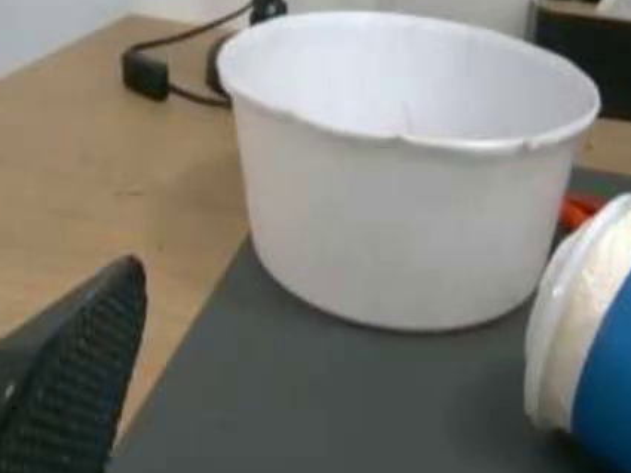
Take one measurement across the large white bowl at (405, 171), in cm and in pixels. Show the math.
Physical size ≈ 17.7 cm
Edges: (239, 144), (561, 198)
Size in pixels = sqrt((561 - 239)^2 + (198 - 144)^2) = 326 px
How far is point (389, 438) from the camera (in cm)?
32.5
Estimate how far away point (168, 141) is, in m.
0.591
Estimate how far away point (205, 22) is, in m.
0.890
